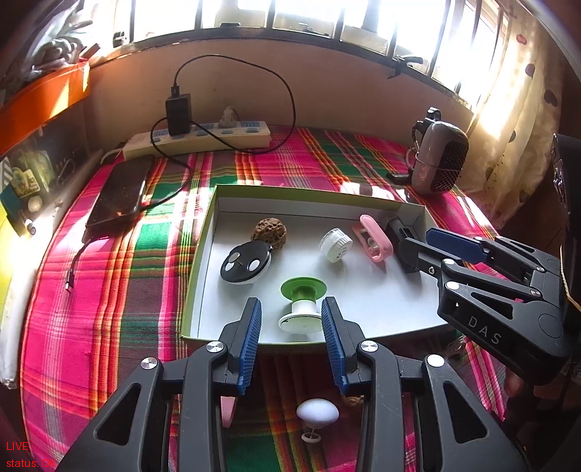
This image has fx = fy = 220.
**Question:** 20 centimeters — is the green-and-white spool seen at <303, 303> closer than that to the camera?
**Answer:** yes

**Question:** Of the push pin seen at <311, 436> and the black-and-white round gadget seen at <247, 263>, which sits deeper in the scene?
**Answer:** the black-and-white round gadget

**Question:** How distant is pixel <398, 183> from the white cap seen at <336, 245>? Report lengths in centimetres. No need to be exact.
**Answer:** about 24 centimeters

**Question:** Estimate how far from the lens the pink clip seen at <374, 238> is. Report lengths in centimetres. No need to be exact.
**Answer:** about 20 centimeters

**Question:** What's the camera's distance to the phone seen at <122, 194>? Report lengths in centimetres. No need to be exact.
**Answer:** about 21 centimeters

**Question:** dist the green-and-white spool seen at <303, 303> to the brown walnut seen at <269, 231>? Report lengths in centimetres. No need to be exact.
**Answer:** about 7 centimeters

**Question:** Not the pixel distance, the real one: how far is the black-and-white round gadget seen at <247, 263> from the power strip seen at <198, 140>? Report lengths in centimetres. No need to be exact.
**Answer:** about 26 centimeters

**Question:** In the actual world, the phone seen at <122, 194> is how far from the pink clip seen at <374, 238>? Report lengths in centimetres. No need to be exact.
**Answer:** about 29 centimeters

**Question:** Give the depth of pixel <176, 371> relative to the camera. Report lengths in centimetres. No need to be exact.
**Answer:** about 7 centimeters

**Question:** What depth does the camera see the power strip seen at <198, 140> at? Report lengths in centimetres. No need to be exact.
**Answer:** about 30 centimeters

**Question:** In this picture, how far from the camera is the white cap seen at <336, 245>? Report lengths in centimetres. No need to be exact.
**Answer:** about 19 centimeters

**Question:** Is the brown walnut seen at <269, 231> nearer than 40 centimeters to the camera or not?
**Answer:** yes

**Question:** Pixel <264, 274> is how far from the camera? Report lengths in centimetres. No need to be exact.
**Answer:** about 19 centimeters

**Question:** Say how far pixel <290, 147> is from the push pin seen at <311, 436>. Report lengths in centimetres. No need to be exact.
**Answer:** about 39 centimeters

